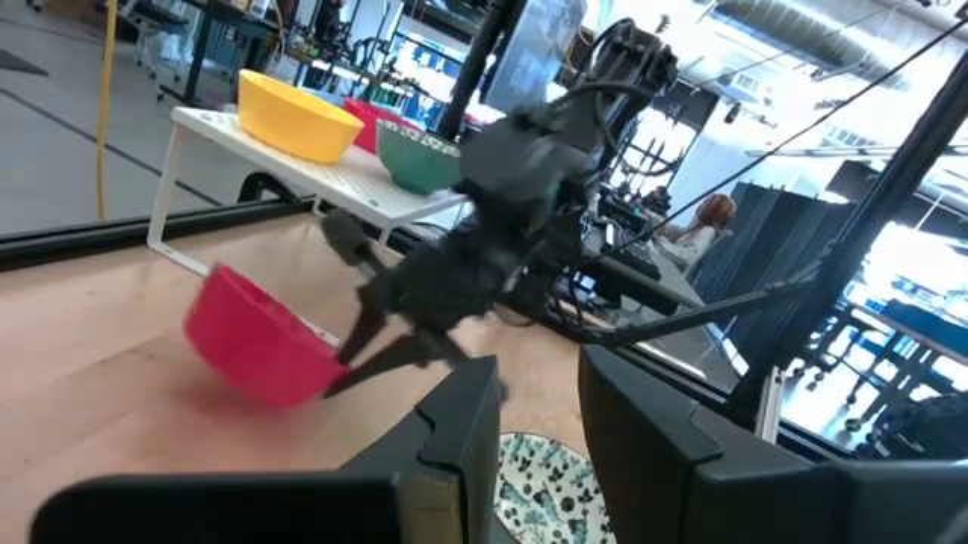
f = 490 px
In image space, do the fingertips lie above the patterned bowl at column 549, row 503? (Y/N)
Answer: Y
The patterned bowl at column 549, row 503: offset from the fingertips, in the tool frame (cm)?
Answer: 3.4 cm to the right, 22.0 cm down, 18.0 cm forward
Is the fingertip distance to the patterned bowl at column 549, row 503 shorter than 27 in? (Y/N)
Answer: Y
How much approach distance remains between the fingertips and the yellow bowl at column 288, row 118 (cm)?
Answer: 34.9 cm
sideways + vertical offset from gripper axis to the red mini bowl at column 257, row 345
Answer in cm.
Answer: 14.8 cm to the left, 8.2 cm down
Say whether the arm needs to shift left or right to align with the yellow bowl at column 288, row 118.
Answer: Left
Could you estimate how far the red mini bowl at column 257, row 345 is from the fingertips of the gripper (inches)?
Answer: 9.2 in
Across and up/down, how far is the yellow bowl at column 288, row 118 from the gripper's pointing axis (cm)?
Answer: 18.6 cm to the left, 4.0 cm up
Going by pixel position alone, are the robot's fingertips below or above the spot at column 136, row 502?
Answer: Above
